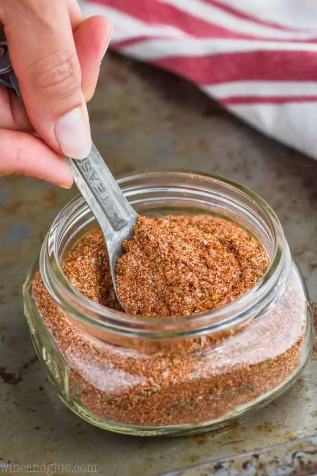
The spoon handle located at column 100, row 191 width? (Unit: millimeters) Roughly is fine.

12 millimeters

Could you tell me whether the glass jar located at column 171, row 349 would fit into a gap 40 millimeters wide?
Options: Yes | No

No

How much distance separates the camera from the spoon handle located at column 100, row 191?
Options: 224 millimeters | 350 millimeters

350 millimeters

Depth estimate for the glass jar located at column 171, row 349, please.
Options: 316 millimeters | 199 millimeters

316 millimeters

